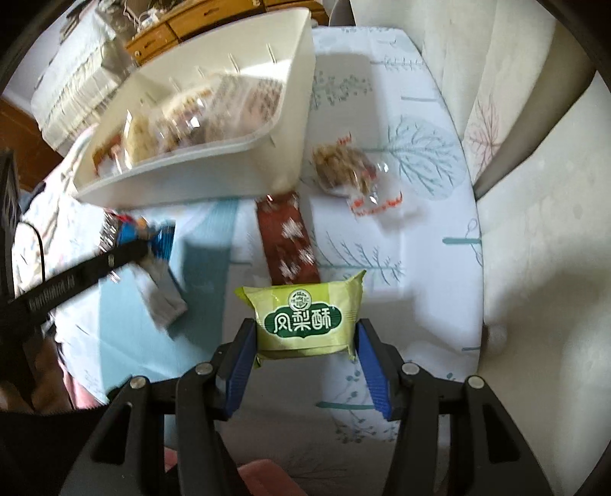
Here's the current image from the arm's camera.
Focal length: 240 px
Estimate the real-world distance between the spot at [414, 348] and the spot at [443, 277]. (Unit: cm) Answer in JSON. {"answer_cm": 6.0}
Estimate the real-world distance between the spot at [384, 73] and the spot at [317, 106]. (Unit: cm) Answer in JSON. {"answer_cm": 10.8}
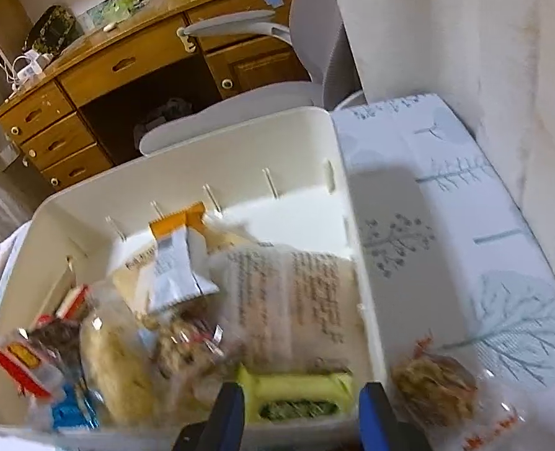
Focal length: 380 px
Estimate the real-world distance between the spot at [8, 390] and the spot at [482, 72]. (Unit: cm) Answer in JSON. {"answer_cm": 49.9}
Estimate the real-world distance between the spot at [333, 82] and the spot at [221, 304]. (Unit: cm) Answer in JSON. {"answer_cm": 41.6}
